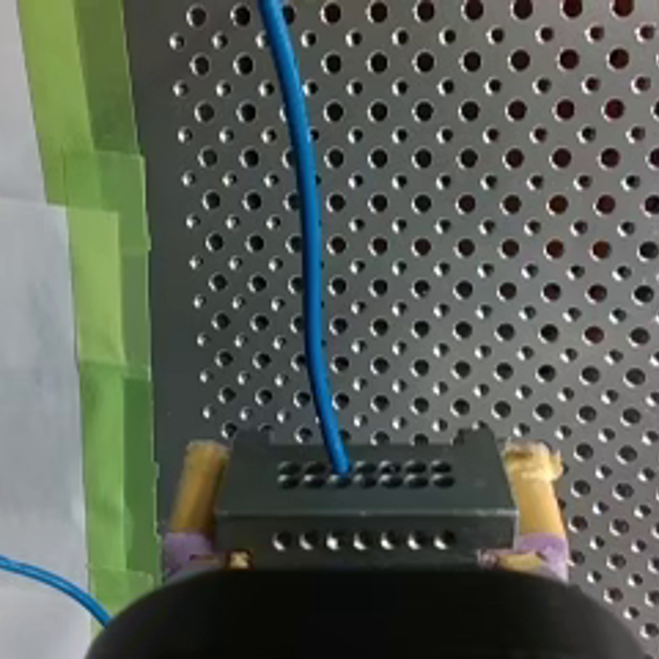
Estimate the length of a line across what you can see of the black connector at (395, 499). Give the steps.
True span ≈ 4.1 cm
Opposite edges: (218, 499), (512, 499)
Span in the image = 512 − 218 = 294 px
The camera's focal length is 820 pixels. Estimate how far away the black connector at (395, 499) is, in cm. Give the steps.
Distance from the camera = focal length × true span ÷ span in the image = 820 × 4.1 ÷ 294 = 11.4 cm
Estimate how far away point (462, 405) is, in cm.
41.2
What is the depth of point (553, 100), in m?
0.352
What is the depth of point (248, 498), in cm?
11.6
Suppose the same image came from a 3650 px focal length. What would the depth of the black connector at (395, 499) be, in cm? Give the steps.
Distance from the camera = focal length × true span ÷ span in the image = 3650 × 4.1 ÷ 294 = 50.9 cm
